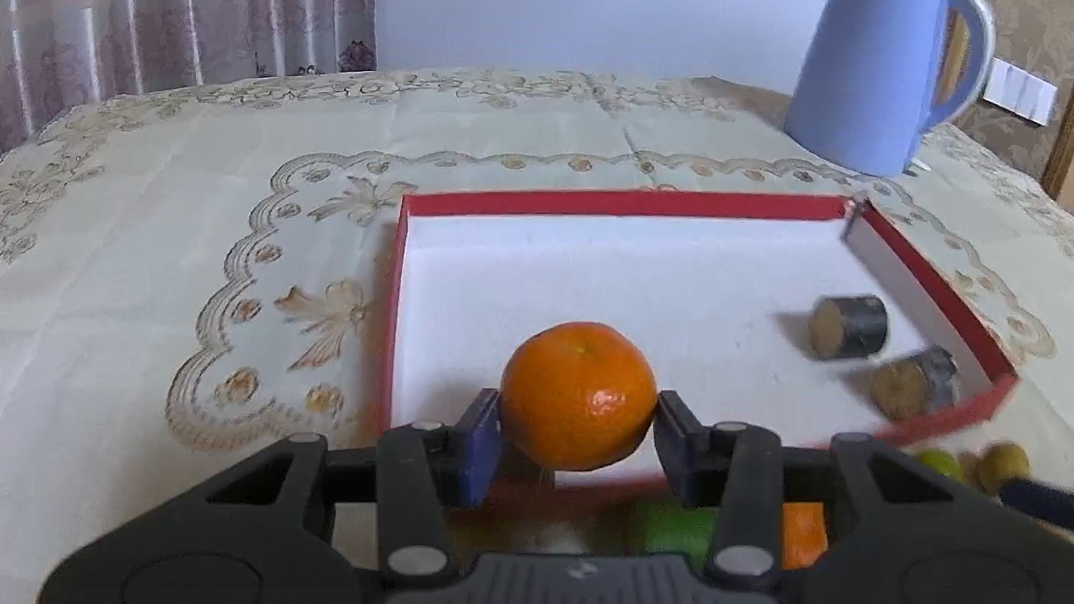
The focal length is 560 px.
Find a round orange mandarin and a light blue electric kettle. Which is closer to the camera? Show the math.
Round orange mandarin: at (578, 394), depth ≈ 13.2 cm
Light blue electric kettle: at (886, 62), depth ≈ 46.7 cm
Comparison: 13.2 < 46.7
Closer to the camera: round orange mandarin
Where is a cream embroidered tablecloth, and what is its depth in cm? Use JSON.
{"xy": [150, 241], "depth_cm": 28.7}
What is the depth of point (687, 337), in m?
0.281
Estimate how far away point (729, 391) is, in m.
0.255
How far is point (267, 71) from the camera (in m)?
0.966
